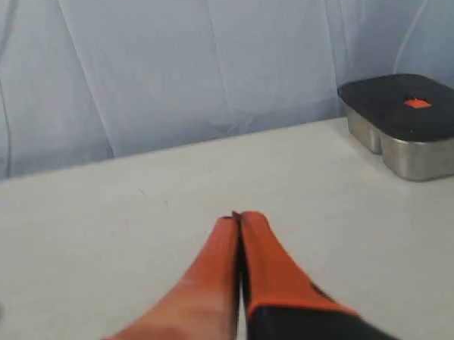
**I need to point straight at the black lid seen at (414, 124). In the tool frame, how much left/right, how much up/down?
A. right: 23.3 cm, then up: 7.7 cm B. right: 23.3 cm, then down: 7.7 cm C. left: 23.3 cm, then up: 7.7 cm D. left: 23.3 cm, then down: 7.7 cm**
B

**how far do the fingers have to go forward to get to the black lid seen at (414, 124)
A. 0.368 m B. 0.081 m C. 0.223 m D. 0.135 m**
A

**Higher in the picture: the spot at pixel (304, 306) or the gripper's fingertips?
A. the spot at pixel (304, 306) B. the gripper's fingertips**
B

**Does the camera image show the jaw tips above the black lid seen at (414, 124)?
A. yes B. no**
B

